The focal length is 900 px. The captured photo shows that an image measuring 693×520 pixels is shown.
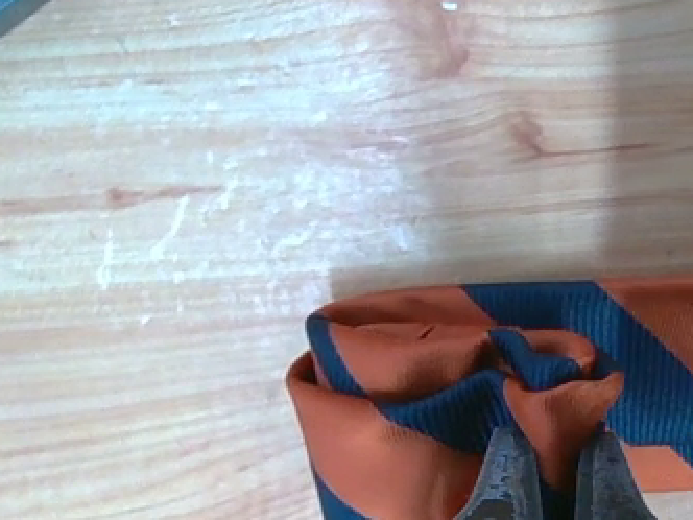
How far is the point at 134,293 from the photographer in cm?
18.7

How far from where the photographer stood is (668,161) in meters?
0.16

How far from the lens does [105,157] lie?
0.18m

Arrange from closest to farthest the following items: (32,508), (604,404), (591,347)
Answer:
(604,404) < (591,347) < (32,508)

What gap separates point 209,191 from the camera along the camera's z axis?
180 millimetres

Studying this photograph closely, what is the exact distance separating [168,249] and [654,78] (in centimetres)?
9.6

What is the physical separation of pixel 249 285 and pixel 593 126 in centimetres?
7.2

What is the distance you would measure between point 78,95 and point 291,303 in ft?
0.17

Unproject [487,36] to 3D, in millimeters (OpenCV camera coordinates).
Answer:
(25, -40, 164)

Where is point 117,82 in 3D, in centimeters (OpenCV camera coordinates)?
(-3.9, -3.1, 17.8)

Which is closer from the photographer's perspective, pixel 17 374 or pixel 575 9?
pixel 575 9

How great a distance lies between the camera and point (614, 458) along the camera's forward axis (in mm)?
121

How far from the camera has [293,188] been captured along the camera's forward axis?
17.7cm

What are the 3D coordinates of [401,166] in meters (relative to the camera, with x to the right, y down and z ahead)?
(0.011, -0.017, 0.172)

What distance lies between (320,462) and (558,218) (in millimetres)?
62

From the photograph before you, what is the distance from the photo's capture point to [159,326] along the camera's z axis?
18.7cm

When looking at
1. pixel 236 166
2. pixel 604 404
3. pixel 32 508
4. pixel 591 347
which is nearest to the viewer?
pixel 604 404

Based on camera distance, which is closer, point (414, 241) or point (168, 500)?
point (414, 241)

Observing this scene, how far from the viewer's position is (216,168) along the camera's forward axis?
0.585 ft

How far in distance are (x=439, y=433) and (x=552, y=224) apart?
0.155 ft

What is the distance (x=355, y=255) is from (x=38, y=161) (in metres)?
0.06

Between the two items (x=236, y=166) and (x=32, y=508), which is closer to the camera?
(x=236, y=166)

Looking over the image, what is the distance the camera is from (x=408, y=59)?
168mm
